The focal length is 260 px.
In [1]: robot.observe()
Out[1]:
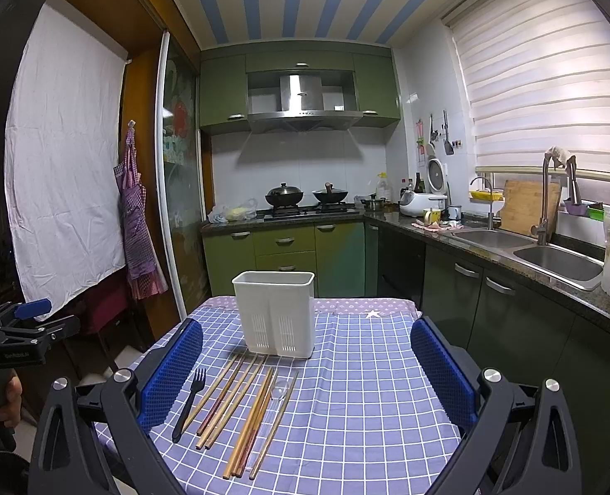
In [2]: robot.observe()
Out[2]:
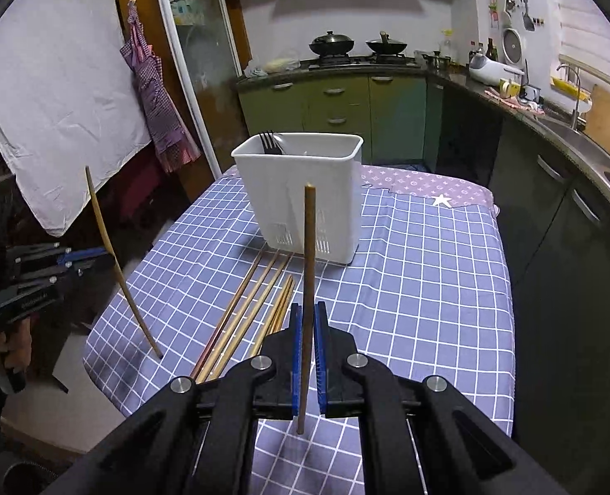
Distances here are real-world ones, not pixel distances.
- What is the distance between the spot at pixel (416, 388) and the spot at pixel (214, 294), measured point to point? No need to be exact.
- Roughly 0.31 m in a straight line.
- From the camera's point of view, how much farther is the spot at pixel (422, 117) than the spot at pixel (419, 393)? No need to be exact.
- 1.42 m more distance.
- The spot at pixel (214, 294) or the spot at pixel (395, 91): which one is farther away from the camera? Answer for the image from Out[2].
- It would be the spot at pixel (395, 91).
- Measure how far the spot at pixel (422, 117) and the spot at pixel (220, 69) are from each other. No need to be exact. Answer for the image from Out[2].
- Straight line: 1.39 m.
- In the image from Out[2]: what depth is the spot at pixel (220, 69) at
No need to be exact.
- It's about 1.27 m away.
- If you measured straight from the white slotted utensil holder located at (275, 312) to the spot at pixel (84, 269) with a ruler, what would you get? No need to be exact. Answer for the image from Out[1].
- Around 1.08 m.
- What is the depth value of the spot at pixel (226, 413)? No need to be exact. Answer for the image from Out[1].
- I'd say 0.32 m.
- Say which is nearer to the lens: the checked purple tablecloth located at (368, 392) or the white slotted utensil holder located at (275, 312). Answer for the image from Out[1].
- The checked purple tablecloth is the nearer one.
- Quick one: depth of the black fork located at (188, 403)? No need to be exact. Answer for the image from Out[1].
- Estimated at 0.33 m.
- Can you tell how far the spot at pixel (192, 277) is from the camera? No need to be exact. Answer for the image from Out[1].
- Depth: 1.67 m.
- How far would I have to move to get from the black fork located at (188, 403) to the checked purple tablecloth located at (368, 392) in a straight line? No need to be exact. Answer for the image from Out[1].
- Roughly 0.30 m in a straight line.
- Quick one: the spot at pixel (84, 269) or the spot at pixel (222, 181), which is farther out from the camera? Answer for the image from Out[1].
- The spot at pixel (222, 181), it's more distant.
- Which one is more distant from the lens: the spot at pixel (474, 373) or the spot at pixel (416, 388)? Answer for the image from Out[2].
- That would be the spot at pixel (474, 373).
